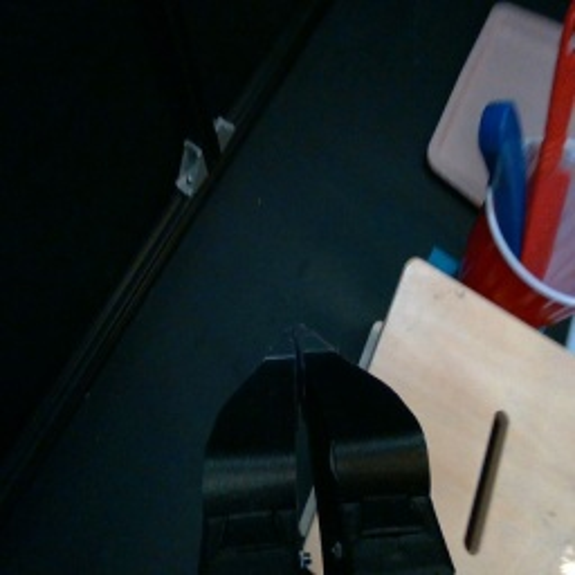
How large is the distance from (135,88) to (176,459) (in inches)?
9.67

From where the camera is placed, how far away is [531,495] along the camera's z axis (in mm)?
198

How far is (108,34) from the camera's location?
0.25 m

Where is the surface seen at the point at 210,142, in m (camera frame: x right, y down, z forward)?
(-0.082, -0.116, 0.371)

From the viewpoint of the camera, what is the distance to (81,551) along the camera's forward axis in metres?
0.31

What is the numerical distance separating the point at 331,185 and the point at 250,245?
10.3 cm

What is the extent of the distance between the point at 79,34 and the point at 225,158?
0.582ft

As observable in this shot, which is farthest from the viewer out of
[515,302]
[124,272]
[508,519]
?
[124,272]

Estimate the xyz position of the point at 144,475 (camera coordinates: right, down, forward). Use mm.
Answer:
(-131, 129, 321)

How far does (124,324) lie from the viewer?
0.36 metres

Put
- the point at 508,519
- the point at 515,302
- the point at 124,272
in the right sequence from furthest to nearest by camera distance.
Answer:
the point at 124,272, the point at 515,302, the point at 508,519

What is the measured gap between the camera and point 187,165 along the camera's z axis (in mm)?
366

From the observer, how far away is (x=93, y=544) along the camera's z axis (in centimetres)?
30.8

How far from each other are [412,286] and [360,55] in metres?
0.29

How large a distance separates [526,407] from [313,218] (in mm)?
234

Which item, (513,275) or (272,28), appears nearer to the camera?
(513,275)

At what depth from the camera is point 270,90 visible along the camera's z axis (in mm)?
419

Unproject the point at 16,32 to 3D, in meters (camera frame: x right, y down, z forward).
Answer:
(-0.160, -0.113, 0.206)

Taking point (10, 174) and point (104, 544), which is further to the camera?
point (104, 544)

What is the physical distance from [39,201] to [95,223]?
0.05m

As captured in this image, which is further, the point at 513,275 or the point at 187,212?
the point at 187,212

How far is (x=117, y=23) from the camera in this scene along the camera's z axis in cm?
25.4

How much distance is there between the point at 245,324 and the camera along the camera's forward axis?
35.3 cm
